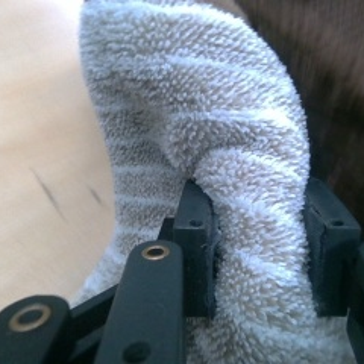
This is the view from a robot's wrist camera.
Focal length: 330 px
Q: What's the z-distance of the spot at <253, 80> from the camera, in inches?
A: 3.7 inches.
Q: For this image, is the spot at <348, 252> less than 1.4 inches away from the camera? Write 1 for yes and 0 for no.
A: 0
Q: Out of the spot at <149, 337> and the spot at <61, 37>, which one is the farther away?
A: The spot at <61, 37>.
Q: Which is nearer to the camera, would you say: the spot at <55, 283> or the spot at <253, 264>?
A: The spot at <253, 264>.
